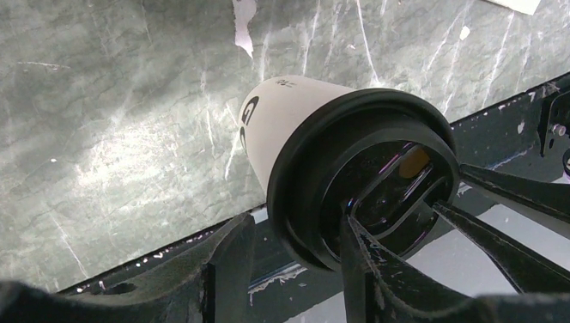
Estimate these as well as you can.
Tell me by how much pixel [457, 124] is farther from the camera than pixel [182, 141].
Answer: 0.082 meters
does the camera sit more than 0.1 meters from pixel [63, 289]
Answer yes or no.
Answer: yes
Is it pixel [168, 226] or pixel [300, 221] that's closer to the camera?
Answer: pixel [300, 221]
